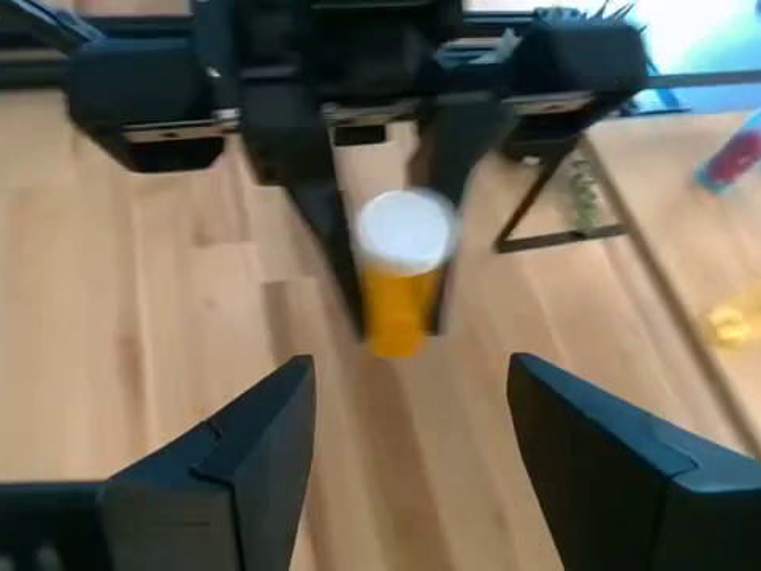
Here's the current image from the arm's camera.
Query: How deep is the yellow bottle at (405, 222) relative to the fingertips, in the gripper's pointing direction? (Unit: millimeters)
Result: 44
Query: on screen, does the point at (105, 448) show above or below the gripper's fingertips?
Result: Below
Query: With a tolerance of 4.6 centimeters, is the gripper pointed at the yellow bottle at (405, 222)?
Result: Yes
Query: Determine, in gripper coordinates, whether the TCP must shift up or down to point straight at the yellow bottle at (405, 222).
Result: up
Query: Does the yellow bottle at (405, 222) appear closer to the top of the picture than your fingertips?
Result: Yes
